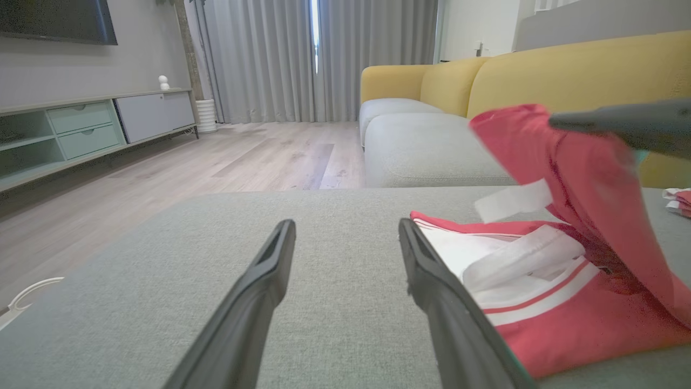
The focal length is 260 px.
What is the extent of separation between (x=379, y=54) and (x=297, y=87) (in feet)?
3.673

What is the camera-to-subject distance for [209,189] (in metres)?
1.474

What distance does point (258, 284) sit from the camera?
7.2cm

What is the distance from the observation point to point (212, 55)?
10.860ft

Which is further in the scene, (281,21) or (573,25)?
(281,21)

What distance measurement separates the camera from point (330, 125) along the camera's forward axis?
331.1 centimetres

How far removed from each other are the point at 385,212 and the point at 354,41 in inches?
136.67

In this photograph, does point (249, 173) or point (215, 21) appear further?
point (215, 21)

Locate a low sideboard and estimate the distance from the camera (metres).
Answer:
[81, 129], 1.517 metres

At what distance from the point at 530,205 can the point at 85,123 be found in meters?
2.245

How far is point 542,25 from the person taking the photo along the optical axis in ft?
4.350

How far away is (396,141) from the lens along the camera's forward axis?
906 millimetres

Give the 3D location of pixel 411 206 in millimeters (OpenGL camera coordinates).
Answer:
(96, -1, -391)

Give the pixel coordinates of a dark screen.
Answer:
[54, 21]

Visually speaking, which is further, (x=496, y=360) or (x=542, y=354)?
(x=542, y=354)

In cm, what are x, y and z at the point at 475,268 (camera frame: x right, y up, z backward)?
(10.8, -5.3, -21.9)

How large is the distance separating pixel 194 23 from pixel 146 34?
99.1cm

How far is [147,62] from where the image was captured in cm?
237.8

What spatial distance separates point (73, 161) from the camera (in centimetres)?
147.4
